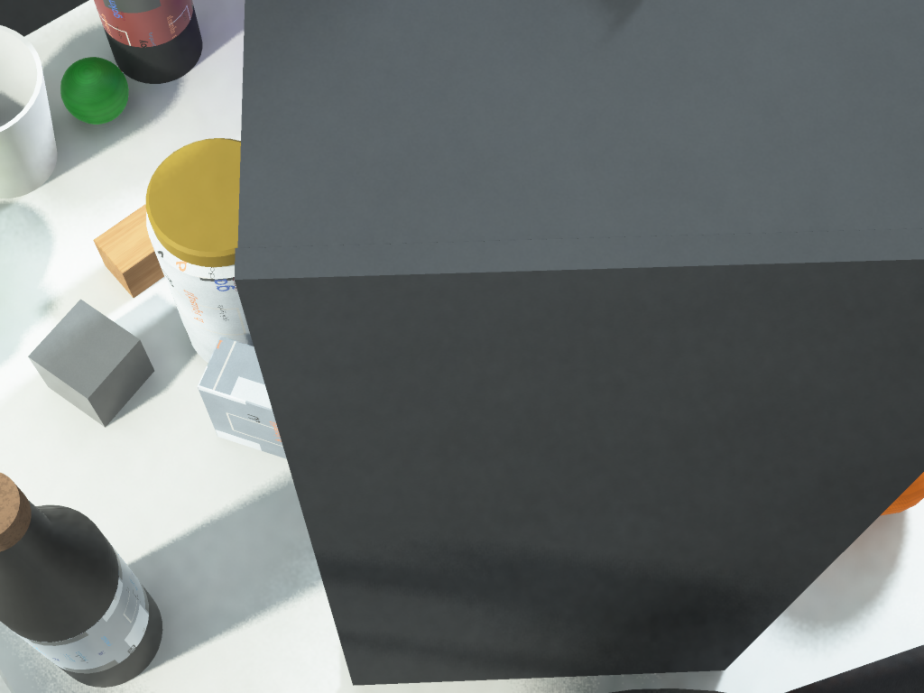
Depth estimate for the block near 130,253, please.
811 millimetres

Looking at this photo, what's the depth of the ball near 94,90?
853 millimetres

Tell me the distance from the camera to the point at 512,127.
318 millimetres

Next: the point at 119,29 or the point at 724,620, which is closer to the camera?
the point at 724,620

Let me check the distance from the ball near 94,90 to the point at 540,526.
507 millimetres

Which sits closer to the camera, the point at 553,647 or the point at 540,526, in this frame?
the point at 540,526

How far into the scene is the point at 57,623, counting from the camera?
611 millimetres

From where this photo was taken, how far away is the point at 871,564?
775 millimetres

